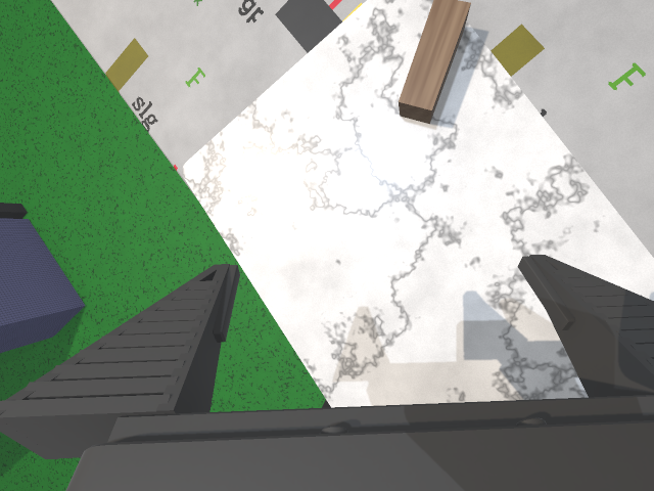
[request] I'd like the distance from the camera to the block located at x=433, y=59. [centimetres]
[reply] 22.2 centimeters from the camera.
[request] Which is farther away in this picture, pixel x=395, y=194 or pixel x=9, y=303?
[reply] Pixel x=9, y=303 is the farther one.
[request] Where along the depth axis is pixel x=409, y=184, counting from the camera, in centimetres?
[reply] Close to 25.9 centimeters.
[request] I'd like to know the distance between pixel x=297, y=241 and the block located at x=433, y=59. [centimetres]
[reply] That's roughly 16.4 centimeters.
